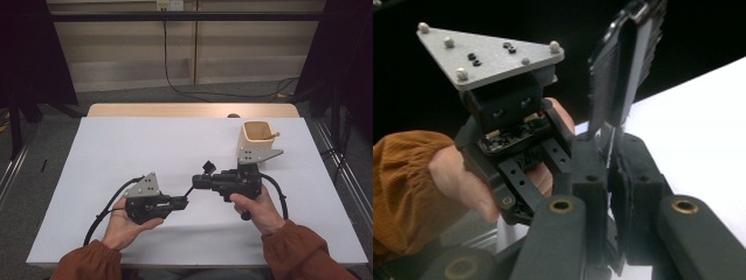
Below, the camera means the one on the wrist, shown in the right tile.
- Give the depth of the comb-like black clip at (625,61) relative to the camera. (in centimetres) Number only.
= 7.8
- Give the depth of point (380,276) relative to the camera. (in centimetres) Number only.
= 135.3
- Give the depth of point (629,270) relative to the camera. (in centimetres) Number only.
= 25.4
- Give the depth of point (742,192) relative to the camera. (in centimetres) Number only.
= 27.8
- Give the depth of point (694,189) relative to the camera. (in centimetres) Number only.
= 30.5
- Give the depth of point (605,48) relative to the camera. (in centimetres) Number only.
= 7.5
